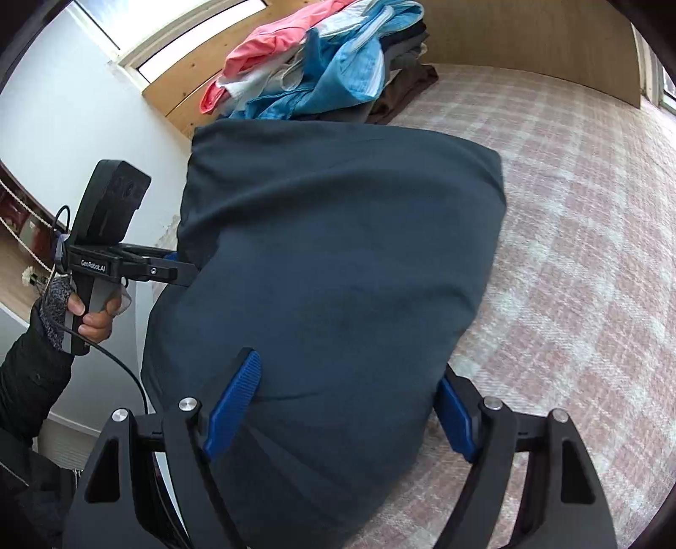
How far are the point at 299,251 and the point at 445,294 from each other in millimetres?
75

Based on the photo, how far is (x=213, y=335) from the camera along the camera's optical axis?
13.5 cm

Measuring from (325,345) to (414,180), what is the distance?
0.297 ft

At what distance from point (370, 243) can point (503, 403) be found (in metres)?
0.089

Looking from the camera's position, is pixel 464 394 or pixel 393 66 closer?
pixel 464 394

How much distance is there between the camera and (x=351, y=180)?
131 millimetres

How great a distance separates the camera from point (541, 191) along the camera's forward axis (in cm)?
12.7

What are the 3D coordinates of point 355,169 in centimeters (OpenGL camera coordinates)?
(0.9, 6.0, -13.1)

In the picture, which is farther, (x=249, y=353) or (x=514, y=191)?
(x=514, y=191)

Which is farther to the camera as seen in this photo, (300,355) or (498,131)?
(498,131)

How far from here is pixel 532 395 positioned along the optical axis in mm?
86

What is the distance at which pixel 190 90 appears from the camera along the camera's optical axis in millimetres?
351

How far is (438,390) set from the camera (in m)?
0.093

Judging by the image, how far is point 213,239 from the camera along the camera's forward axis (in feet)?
0.553

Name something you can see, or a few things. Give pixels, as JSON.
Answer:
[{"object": "wooden board", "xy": [527, 38]}]

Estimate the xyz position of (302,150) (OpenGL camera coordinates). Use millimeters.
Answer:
(-23, 85, -153)

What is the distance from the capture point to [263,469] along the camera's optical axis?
0.093 meters

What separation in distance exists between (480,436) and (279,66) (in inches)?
10.71
